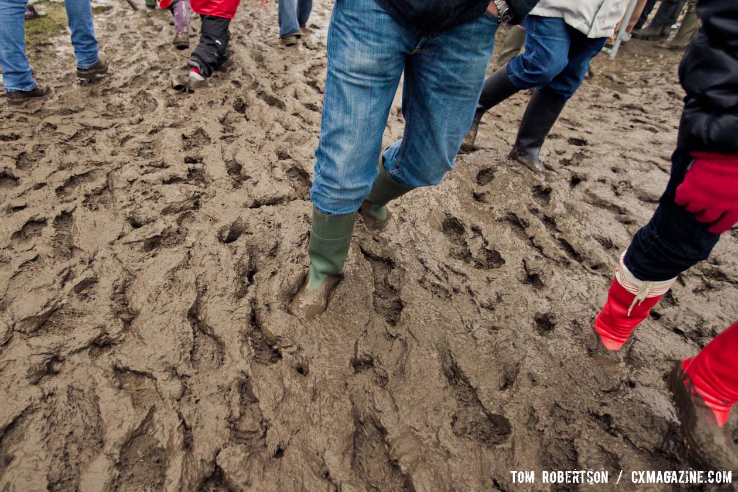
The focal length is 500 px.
Q1. The muddy boot seen at 323,262 — how wide is it in reality?
a. 0.6 feet b. 0.3 feet
A1. b. 0.3 feet

Q2. Tell me the width of the red rubber boot seen at 627,306 in the real world.
A2. 0.4 feet.

Q3. please estimate depth for the muddy boot seen at 323,262
a. 2.9 feet b. 4.7 feet
A3. b. 4.7 feet

Q4. Find the depth of the red rubber boot seen at 627,306.
a. 4.5 feet b. 8.7 feet
A4. a. 4.5 feet

